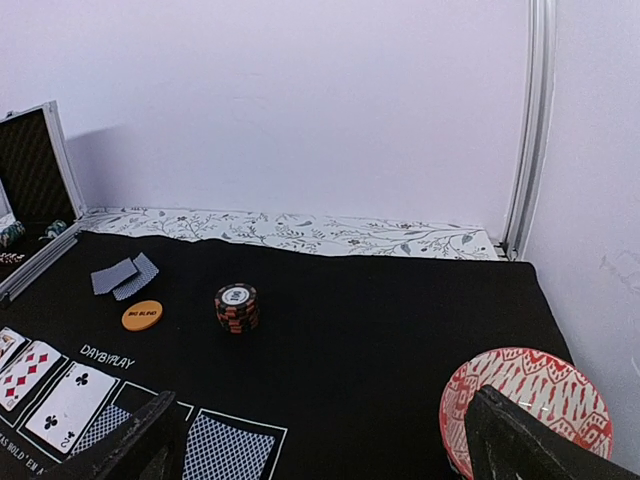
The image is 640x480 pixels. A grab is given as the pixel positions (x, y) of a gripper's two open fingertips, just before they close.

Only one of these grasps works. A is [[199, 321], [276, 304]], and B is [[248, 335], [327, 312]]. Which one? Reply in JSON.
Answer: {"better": "A", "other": "slips"}

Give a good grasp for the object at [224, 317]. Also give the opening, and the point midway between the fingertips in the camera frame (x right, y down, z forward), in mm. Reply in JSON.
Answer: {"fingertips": [[208, 321], [269, 309]], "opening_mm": 60, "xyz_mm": [-80, 75, 317]}

